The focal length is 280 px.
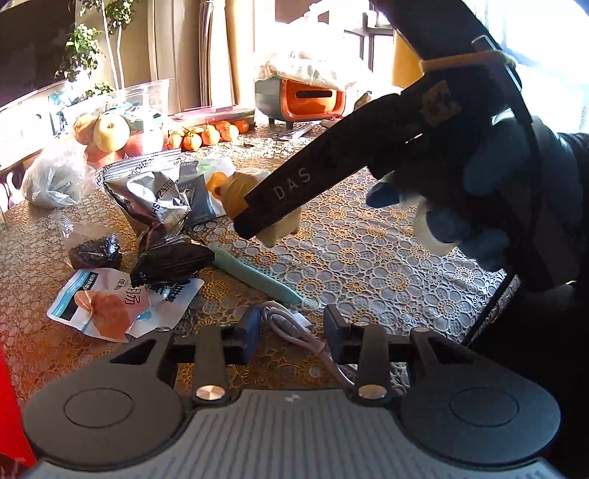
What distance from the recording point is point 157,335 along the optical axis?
8.6cm

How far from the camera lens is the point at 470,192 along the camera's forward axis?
103 millimetres

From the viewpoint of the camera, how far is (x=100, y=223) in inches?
10.77

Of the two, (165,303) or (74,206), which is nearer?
(165,303)

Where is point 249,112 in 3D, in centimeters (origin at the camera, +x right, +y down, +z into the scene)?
(-9.8, -30.7, 58.1)

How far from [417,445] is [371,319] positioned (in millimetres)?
135

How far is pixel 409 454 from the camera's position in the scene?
3.9 centimetres

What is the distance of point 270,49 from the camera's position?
50.5 cm

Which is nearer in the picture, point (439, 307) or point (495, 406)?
point (495, 406)

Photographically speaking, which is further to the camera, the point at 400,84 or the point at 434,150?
the point at 400,84

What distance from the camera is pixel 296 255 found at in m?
0.226

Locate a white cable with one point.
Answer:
(295, 328)

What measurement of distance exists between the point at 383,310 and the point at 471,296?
0.080 meters

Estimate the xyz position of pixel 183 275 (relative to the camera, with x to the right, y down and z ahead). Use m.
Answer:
(-0.070, 0.019, 0.168)

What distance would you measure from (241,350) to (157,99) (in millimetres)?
520

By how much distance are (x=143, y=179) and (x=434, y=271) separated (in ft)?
0.834

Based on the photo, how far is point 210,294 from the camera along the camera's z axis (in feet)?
0.622

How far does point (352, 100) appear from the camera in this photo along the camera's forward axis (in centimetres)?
60.9
